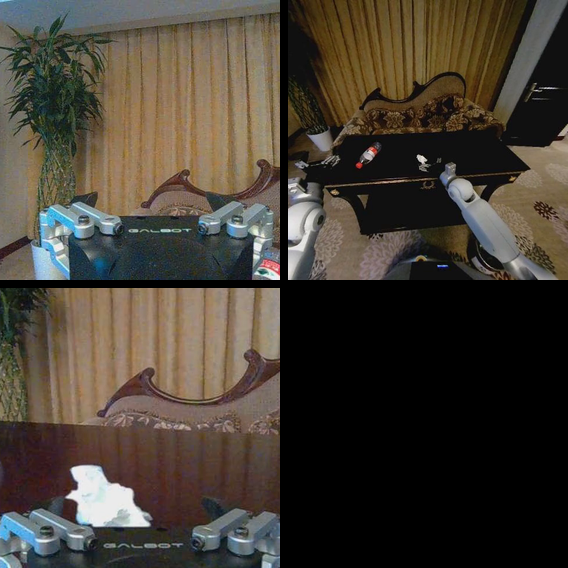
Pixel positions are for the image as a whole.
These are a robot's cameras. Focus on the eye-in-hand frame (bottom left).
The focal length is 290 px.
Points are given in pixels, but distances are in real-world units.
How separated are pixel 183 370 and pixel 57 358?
1.108m

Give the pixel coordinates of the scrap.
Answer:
(101, 498)

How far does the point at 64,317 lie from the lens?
2418 mm

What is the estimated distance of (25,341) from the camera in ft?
8.421

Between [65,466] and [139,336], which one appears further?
[139,336]

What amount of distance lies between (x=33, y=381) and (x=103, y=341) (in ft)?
2.603

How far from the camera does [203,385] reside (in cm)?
218.4

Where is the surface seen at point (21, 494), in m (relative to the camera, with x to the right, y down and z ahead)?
(-0.120, 0.067, 0.285)

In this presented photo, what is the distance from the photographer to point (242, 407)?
1.574 meters

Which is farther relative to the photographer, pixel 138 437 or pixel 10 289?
pixel 10 289

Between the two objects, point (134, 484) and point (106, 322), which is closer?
point (134, 484)

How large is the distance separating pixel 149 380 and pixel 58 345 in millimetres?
1128

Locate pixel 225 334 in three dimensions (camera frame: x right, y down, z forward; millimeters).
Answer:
(582, -641, 2046)

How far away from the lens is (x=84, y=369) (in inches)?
97.65

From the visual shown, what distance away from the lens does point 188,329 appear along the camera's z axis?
2.118 metres

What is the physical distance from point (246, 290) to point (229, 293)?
10.8 cm

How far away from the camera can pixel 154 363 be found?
224.9 cm

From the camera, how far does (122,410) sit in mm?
1624
